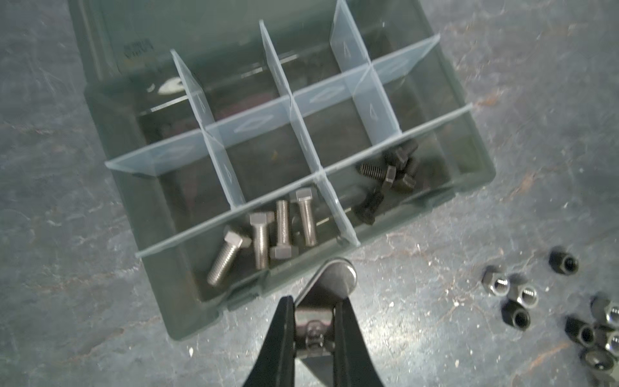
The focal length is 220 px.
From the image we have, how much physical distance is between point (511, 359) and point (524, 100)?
276mm

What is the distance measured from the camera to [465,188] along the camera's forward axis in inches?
7.57

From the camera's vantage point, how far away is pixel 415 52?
19.9 centimetres

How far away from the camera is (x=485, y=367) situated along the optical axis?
0.226 m

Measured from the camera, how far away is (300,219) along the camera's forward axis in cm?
21.9

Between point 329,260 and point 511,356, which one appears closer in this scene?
point 329,260

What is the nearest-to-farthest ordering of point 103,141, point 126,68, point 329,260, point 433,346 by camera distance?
point 329,260 < point 103,141 < point 126,68 < point 433,346

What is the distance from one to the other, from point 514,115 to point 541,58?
8.6cm

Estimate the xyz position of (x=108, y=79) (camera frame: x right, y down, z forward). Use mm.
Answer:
(-166, -81, 174)

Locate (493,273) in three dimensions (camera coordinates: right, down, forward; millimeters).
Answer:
(189, 86, 228)

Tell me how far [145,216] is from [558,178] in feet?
1.440

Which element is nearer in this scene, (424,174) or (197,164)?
(197,164)

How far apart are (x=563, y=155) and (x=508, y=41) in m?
0.147

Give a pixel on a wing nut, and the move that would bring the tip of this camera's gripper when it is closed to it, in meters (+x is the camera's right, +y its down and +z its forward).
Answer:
(338,276), offset (0.010, -0.017, -0.008)

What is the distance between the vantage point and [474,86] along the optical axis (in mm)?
258

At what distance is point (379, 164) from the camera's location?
0.760 ft

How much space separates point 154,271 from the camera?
0.535 feet

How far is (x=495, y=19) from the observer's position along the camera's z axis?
0.270m
